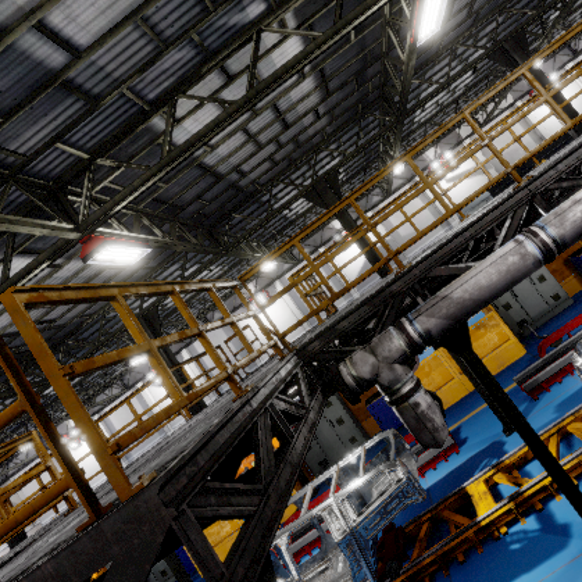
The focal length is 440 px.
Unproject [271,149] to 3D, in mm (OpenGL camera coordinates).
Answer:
(-558, 4281, -12914)

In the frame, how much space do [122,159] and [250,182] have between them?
592cm

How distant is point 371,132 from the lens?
17.6m

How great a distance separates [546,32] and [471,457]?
1669 cm

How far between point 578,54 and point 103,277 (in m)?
30.9

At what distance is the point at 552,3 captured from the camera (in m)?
13.1

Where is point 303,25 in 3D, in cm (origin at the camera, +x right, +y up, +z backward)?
(25, 521, -817)

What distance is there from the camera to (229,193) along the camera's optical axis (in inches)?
556

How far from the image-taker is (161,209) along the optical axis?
11.9 m

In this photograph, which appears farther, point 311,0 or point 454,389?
point 454,389

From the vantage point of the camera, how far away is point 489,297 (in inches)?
214

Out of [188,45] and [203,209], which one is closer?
[188,45]

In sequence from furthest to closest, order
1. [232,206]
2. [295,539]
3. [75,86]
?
[232,206] > [295,539] > [75,86]

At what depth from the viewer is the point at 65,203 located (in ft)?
27.0

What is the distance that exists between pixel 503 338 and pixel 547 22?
16.4 metres

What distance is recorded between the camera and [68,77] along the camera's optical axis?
622cm

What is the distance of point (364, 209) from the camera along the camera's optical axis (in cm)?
2953

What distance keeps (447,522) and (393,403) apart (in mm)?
4072

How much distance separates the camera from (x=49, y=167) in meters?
7.79

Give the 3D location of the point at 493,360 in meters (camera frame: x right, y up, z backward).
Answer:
(5.98, -1.96, -13.00)

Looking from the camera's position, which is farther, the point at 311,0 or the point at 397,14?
the point at 397,14

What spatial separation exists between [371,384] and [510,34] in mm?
13794

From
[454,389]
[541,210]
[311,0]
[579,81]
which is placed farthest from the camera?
[579,81]
